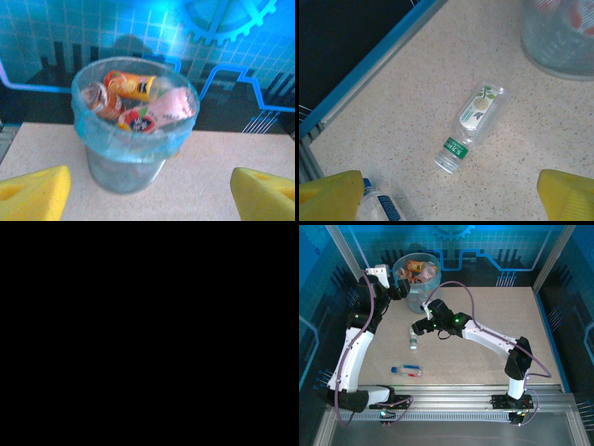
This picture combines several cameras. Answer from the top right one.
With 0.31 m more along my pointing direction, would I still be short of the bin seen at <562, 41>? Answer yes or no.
no
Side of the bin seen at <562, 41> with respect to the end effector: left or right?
right
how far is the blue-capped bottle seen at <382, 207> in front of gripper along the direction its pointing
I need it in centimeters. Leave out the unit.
12.0
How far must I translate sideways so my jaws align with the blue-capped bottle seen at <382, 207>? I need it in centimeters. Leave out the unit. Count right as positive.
-10.5
